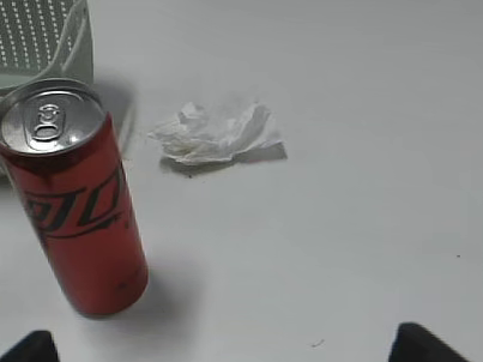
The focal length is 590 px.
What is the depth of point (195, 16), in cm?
59.4
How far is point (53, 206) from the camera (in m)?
0.30
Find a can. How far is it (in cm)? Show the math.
Position in the image: (53, 125)
Edges: (29, 217), (124, 175)
Apparent size = sqrt((124 - 29)**2 + (217 - 175)**2) = 104 px
Real size ~ 5.3 cm
Depth = focal length * real size / apparent size = 590 * 5.3 / 104 = 30.1 cm
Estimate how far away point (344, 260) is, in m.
0.40
